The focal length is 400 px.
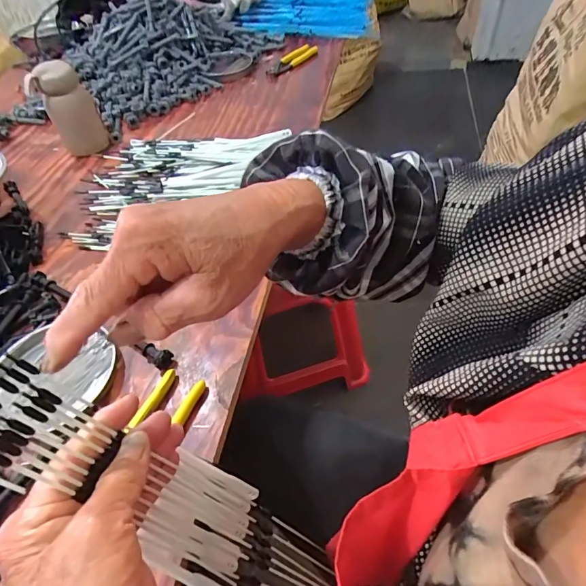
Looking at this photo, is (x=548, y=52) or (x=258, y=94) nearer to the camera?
(x=258, y=94)

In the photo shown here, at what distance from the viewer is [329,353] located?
3.492 feet

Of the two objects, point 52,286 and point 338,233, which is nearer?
point 338,233

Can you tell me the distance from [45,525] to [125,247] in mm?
144

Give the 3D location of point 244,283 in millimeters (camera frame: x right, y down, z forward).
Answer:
(-26, -5, 216)

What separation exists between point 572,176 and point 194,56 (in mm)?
890

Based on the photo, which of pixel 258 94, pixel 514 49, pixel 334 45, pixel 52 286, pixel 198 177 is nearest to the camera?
pixel 52 286

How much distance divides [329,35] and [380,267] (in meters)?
0.924

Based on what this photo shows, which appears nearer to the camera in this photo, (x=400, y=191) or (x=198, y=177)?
(x=400, y=191)

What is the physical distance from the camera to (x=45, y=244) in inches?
23.04

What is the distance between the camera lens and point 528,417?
0.620ft

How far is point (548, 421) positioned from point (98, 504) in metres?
0.219

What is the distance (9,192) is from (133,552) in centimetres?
67.9

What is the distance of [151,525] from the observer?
0.994 feet

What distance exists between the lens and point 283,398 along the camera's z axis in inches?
43.06

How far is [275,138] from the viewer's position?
61.4 centimetres

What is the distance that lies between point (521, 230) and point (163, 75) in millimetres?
870

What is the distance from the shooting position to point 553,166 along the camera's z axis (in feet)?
0.728

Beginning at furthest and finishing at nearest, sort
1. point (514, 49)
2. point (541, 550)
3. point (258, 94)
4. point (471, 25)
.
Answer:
point (471, 25)
point (514, 49)
point (258, 94)
point (541, 550)

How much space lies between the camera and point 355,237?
0.832 feet

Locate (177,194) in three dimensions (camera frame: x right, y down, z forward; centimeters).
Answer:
(-16.2, -13.8, 55.7)

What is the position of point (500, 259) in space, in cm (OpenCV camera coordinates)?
(12.2, -2.0, 23.4)

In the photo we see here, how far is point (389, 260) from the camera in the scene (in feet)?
1.022
